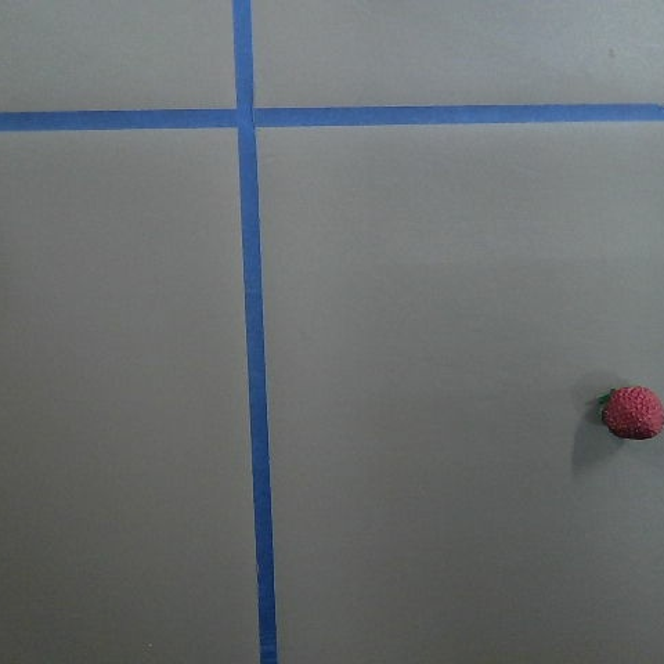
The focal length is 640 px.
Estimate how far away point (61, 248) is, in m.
0.344
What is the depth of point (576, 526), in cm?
37.9
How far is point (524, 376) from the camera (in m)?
0.369
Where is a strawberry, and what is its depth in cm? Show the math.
Position in the image: (634, 414)
Edge pixels: (629, 388), (638, 439)
Apparent size = √((638 - 629)² + (439 - 388)²) = 52 px
Real size ≈ 2.9 cm
Distance = focal length · real size / apparent size = 640 · 2.9 / 52 = 35.7 cm
